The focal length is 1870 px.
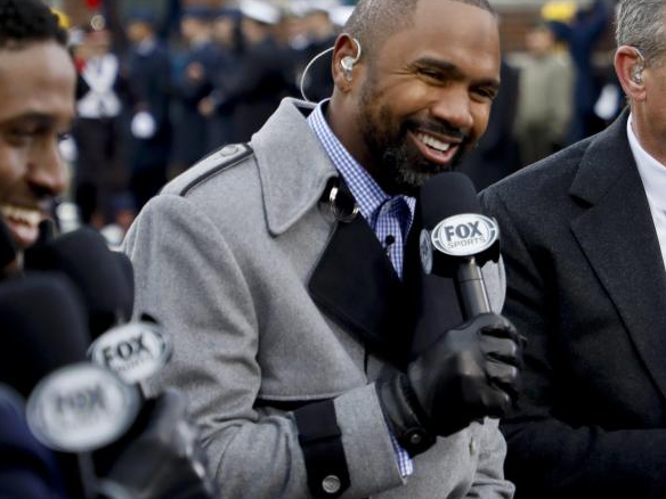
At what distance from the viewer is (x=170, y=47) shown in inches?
908

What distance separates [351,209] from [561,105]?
15353 millimetres

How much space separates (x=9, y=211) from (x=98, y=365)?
77 cm

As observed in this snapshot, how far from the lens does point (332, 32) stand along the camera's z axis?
18.9 metres

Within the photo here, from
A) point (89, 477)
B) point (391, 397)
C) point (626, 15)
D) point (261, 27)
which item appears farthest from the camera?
point (261, 27)

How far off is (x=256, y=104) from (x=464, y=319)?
16.4 metres

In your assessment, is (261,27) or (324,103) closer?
(324,103)

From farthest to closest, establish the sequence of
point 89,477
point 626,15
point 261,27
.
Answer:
point 261,27, point 626,15, point 89,477

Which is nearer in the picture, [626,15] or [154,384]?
[154,384]

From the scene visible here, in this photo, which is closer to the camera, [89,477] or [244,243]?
[89,477]

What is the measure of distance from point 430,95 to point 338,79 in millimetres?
224

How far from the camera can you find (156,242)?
344 cm

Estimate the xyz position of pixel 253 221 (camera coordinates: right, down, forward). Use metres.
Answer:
(-0.15, -0.05, 3.48)

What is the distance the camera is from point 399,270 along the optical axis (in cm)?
362

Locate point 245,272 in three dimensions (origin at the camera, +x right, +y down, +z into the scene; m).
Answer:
(-0.16, 0.04, 3.44)

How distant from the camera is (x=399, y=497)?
3.43 metres

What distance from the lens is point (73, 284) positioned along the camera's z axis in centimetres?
220

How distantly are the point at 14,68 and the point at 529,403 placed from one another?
6.07 feet

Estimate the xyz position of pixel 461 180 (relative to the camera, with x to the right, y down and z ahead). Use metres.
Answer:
(0.22, -0.12, 3.20)

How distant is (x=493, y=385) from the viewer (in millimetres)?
3039

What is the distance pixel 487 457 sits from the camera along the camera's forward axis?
376 cm

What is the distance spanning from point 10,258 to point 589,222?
1.96 metres

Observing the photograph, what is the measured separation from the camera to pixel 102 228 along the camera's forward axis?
18.7 metres
